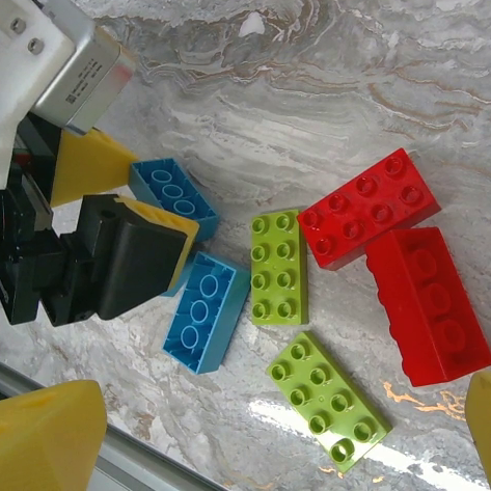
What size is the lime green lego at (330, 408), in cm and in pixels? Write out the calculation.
Real size ≈ 6.2 cm
Edge pixels: (282, 351), (367, 451)
Size in pixels = √((367 − 282)² + (451 − 351)²) = 131 px
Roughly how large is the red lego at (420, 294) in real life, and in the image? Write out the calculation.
Real size ≈ 6.3 cm
Edge pixels: (396, 231), (454, 379)
Size in pixels = √((454 − 396)² + (379 − 231)²) = 159 px
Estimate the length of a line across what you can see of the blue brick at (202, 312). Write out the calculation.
Real size ≈ 3.7 cm
Edge pixels: (178, 304), (235, 325)
Size in pixels = √((235 − 178)² + (325 − 304)²) = 61 px
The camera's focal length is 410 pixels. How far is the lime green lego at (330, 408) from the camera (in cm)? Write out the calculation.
Distance from the camera = focal length × real size ÷ size in pixels = 410 × 6.2 ÷ 131 = 19.4 cm
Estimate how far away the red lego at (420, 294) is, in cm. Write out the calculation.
Distance from the camera = focal length × real size ÷ size in pixels = 410 × 6.3 ÷ 159 = 16.2 cm
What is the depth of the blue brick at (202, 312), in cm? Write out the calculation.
Distance from the camera = focal length × real size ÷ size in pixels = 410 × 3.7 ÷ 61 = 24.9 cm
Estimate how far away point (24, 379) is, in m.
0.35
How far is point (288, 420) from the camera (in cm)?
22.0
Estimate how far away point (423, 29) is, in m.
0.21
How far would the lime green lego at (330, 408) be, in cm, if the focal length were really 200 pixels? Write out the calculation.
Distance from the camera = focal length × real size ÷ size in pixels = 200 × 6.2 ÷ 131 = 9.5 cm
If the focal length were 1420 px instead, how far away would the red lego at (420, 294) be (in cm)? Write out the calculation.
Distance from the camera = focal length × real size ÷ size in pixels = 1420 × 6.3 ÷ 159 = 56.3 cm
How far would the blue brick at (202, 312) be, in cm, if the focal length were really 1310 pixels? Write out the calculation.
Distance from the camera = focal length × real size ÷ size in pixels = 1310 × 3.7 ÷ 61 = 79.5 cm
